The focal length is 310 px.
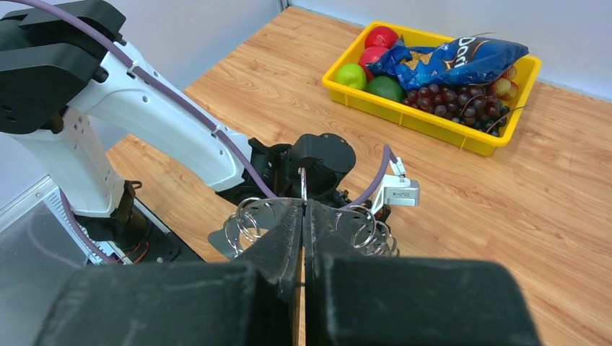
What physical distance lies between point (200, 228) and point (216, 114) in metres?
0.290

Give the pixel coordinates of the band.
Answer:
[220,238]

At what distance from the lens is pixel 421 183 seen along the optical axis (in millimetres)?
561

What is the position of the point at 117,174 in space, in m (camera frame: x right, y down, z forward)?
(-0.269, 0.005, 0.446)

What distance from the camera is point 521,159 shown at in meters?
0.560

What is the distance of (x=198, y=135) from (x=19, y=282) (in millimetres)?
537

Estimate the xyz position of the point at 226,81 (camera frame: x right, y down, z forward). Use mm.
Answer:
(-197, -234, 801)

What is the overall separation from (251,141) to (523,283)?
440 millimetres

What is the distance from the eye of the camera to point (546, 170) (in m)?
0.541

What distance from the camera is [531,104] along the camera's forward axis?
0.626 m

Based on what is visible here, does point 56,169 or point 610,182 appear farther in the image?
point 610,182

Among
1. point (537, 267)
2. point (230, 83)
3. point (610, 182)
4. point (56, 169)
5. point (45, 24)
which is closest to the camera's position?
point (45, 24)

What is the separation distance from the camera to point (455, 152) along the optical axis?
587 millimetres

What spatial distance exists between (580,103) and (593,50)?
9.9cm

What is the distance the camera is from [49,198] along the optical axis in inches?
25.93

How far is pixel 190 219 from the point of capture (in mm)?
585

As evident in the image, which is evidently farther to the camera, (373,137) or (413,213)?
(373,137)

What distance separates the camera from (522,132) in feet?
1.943
